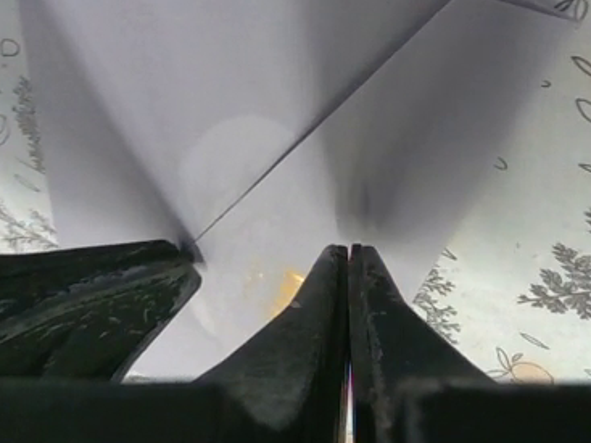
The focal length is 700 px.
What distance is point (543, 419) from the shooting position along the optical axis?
1.25 inches

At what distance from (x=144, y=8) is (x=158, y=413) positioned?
0.406 ft

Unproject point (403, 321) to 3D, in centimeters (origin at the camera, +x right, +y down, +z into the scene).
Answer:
(1.5, 1.4, 10.0)

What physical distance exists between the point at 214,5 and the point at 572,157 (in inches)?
2.85

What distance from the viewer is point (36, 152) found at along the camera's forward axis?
8.15 inches

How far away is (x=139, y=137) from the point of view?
175mm

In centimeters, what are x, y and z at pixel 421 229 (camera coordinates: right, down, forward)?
(2.7, 0.2, 15.0)

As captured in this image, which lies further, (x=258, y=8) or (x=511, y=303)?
(x=511, y=303)

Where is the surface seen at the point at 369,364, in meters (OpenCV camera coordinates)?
(0.009, 0.017, 0.084)

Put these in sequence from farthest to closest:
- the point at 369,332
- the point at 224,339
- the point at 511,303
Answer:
the point at 224,339
the point at 511,303
the point at 369,332

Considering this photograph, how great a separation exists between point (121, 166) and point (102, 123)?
14 millimetres

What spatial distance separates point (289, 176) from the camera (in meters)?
0.158

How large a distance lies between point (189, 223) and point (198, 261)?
0.049 feet

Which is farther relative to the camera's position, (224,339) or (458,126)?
(224,339)

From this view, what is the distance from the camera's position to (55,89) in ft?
0.590

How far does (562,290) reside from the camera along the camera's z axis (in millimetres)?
143

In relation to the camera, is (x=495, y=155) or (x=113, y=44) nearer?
(x=495, y=155)

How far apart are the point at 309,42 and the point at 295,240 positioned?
60 mm

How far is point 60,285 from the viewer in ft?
0.536

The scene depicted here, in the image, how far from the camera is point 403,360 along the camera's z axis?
85 mm

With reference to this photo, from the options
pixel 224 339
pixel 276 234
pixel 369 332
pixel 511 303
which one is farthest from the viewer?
pixel 224 339

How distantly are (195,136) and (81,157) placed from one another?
47 millimetres

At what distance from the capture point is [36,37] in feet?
0.554
